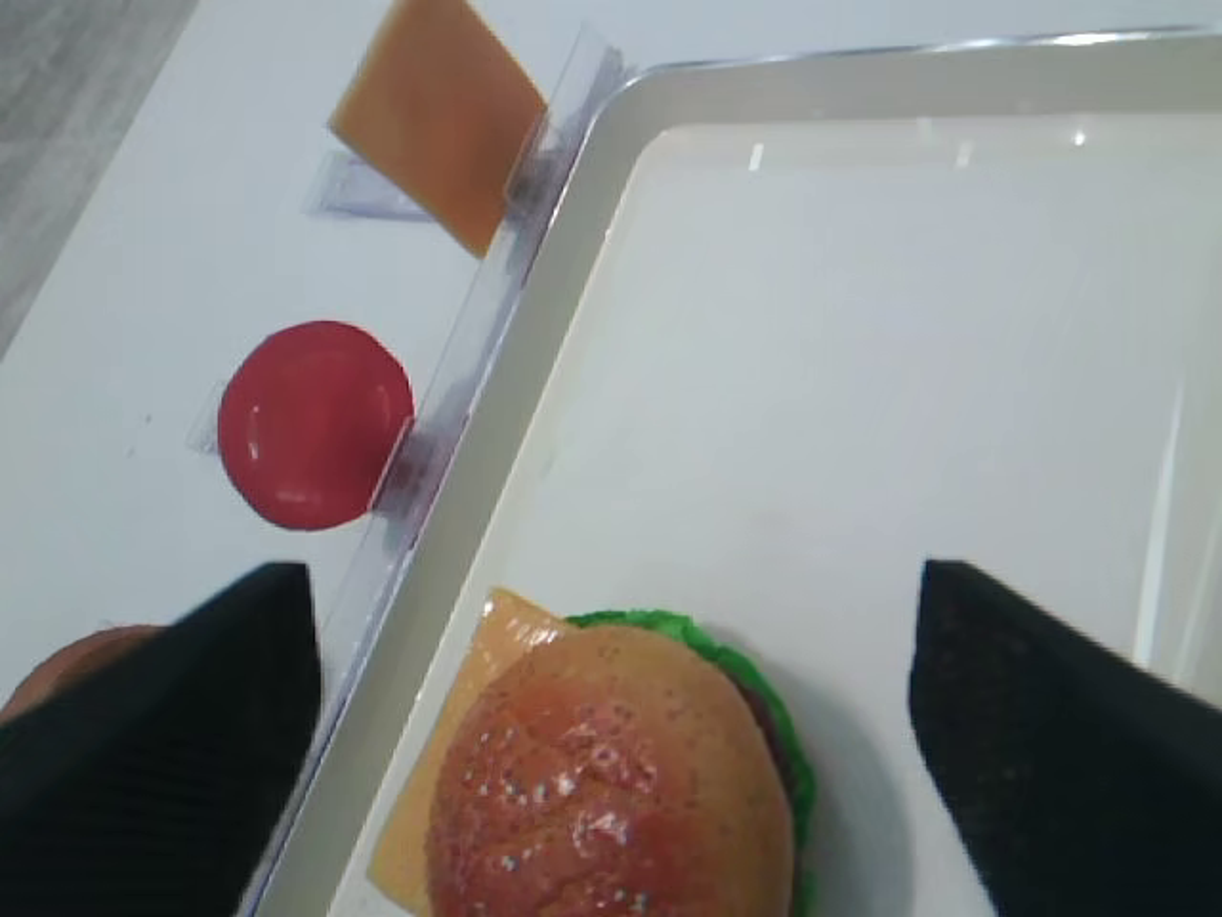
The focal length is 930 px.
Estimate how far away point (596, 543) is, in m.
0.332
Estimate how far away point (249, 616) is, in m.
0.101
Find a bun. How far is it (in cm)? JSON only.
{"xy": [608, 784], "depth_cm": 19.6}
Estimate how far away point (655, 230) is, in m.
0.373
